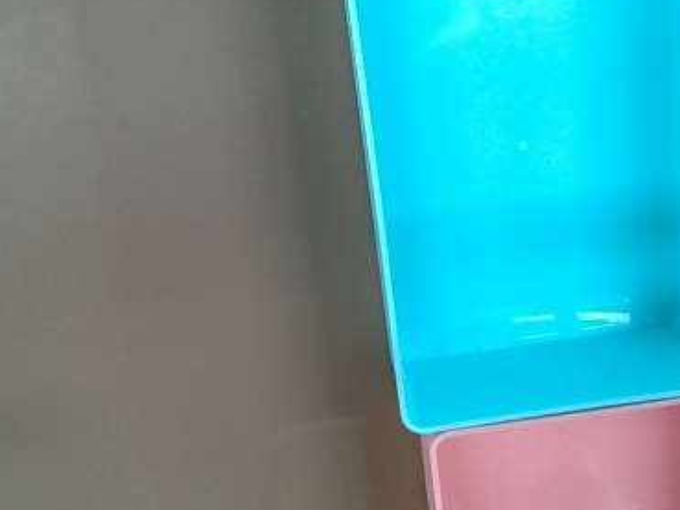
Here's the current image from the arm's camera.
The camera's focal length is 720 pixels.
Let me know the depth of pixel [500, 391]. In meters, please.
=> 0.495 meters.
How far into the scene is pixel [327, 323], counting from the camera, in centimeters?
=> 54.3 centimeters.
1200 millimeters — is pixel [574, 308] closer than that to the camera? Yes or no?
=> Yes.
